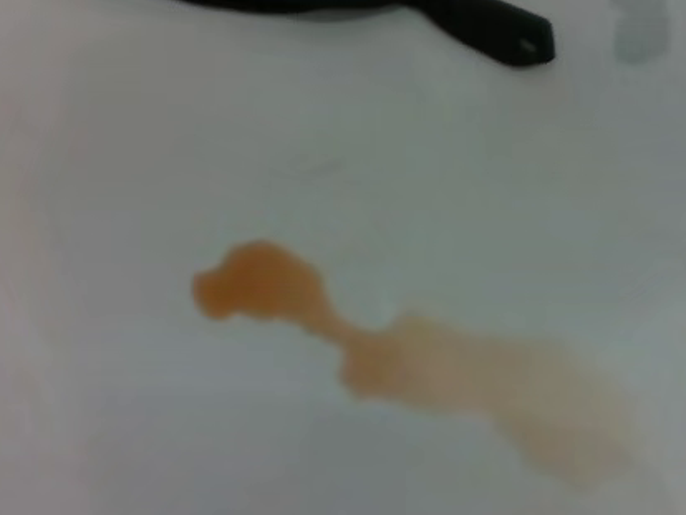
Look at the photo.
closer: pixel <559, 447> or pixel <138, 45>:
pixel <559, 447>
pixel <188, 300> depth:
274 millimetres
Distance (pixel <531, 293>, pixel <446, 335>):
27 millimetres
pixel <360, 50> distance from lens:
317 millimetres
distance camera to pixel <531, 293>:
275 millimetres
